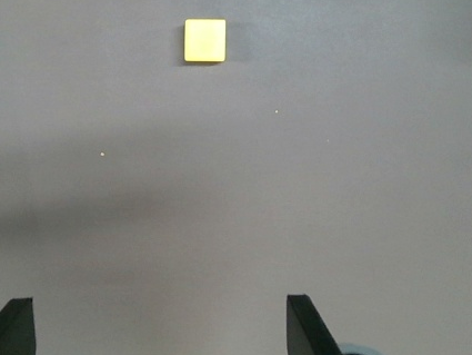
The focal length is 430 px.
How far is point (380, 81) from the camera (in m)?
0.570
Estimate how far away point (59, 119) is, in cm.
59.3
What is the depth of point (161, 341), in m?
0.650
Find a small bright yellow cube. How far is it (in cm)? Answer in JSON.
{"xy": [204, 35], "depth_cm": 52.5}
